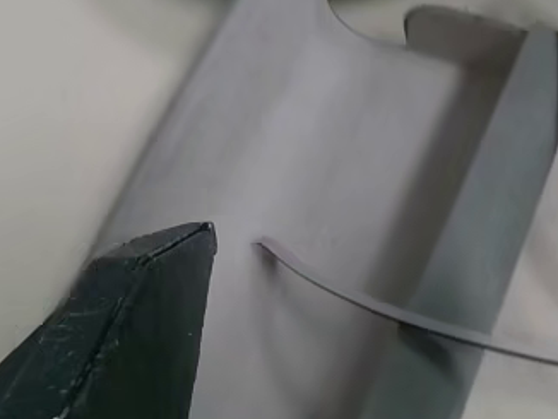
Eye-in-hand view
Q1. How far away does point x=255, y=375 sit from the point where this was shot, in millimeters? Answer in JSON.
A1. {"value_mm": 184}

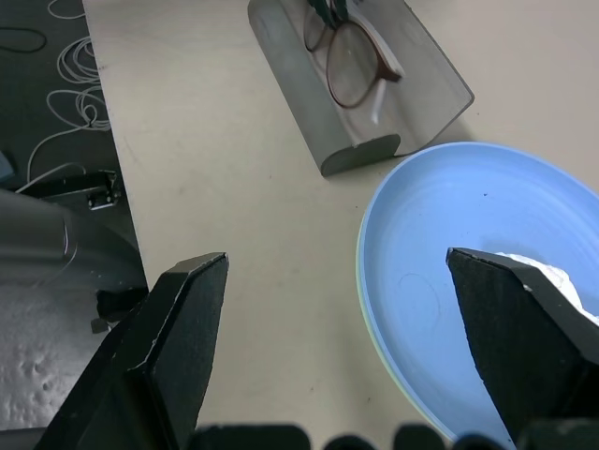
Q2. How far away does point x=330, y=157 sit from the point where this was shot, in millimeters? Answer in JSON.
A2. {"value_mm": 236}

